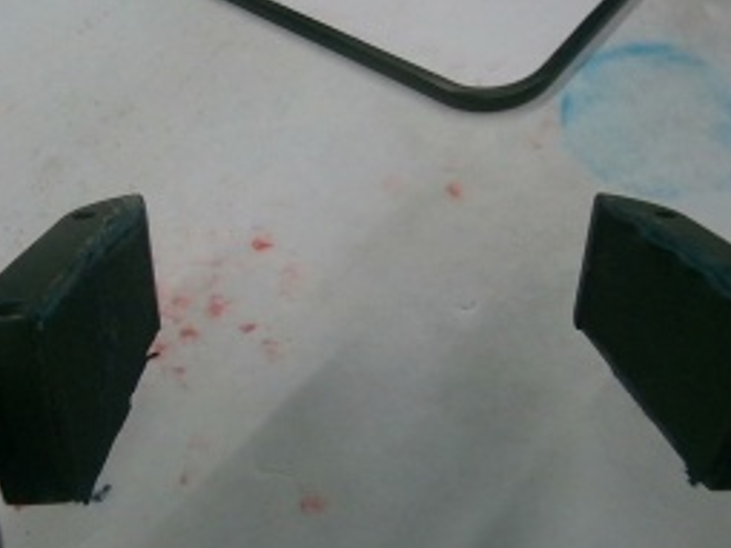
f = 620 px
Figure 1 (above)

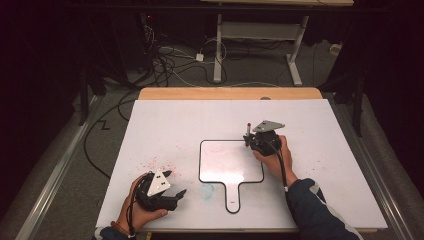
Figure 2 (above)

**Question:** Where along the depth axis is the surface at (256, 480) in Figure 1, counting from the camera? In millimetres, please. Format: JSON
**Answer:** {"value_mm": 114}

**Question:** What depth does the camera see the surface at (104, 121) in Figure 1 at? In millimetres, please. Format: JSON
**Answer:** {"value_mm": 167}

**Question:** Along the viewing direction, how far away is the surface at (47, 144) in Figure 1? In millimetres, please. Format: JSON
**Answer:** {"value_mm": 165}

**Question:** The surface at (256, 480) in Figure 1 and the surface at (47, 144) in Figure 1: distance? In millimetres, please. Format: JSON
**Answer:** {"value_mm": 111}

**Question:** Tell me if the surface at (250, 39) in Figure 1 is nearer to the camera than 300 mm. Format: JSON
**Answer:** {"value": true}

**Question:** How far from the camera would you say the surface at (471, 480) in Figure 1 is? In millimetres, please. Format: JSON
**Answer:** {"value_mm": 111}

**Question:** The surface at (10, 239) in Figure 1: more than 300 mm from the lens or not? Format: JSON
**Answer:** {"value": false}

